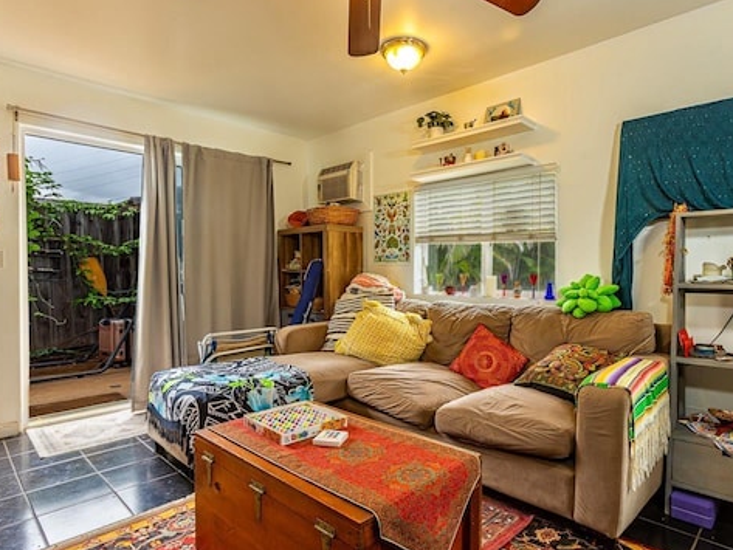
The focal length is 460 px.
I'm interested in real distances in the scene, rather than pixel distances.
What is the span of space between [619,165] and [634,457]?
1.67m

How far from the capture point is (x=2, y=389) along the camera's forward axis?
322cm

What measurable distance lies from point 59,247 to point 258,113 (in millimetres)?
2653

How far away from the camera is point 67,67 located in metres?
3.26

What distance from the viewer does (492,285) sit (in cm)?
327

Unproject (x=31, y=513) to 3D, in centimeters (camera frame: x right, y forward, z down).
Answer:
(-151, 219, 109)

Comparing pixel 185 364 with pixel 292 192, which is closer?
pixel 185 364

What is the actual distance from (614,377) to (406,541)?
1.10m

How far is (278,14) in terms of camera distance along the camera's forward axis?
8.19 feet

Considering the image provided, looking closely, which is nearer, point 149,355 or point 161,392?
point 161,392

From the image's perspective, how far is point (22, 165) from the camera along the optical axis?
332cm

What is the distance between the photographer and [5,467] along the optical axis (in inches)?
107

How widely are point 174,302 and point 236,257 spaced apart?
2.17ft

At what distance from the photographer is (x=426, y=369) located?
283cm

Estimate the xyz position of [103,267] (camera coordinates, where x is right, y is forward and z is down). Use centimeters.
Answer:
(-285, 530, -7)

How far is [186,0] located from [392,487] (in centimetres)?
245

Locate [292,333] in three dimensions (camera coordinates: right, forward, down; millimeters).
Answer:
(-543, 3491, 443)

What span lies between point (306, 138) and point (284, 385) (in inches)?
116

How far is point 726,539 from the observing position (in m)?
1.77

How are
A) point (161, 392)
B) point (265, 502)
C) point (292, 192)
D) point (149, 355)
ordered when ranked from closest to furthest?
point (265, 502) → point (161, 392) → point (149, 355) → point (292, 192)

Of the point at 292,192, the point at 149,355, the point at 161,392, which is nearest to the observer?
the point at 161,392

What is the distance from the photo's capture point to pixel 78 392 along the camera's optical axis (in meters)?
4.36
